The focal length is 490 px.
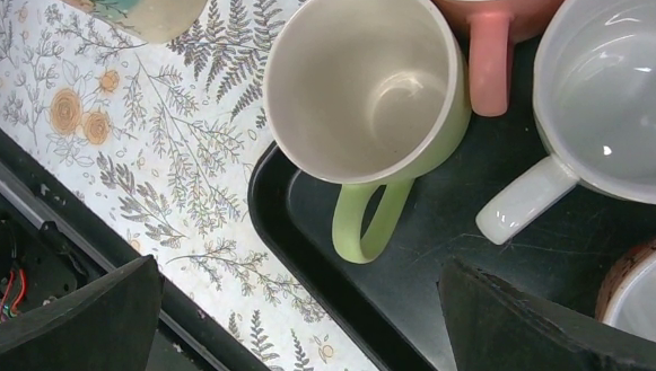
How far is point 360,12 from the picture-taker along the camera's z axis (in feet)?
0.708

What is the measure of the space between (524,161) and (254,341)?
0.677ft

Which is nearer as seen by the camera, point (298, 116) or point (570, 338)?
point (570, 338)

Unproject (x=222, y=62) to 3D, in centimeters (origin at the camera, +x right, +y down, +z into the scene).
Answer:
(-7.4, -8.6, 34.3)

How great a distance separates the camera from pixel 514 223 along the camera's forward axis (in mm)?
194

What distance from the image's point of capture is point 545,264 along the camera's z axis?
261 mm

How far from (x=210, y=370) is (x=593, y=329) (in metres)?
0.311

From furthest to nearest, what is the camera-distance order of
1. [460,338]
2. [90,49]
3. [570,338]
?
[90,49]
[460,338]
[570,338]

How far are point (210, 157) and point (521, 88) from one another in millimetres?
205

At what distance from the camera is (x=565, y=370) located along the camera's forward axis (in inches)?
3.09

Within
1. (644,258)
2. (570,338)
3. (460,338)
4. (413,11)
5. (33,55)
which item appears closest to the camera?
(570,338)

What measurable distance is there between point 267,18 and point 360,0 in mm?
139

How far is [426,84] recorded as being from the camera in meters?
0.278

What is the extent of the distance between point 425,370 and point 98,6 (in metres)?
0.297

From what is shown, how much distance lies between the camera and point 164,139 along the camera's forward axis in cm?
36.3

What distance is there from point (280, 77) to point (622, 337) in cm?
16.6

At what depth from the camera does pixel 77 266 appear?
39.0 centimetres

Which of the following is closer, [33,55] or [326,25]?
[326,25]

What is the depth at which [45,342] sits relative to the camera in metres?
0.081

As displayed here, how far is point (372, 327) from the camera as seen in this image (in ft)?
0.941

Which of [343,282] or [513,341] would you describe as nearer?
[513,341]

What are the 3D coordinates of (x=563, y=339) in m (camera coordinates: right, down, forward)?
(0.039, 0.026, 0.081)

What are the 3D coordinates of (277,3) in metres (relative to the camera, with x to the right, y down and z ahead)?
(-0.034, -0.120, 0.327)
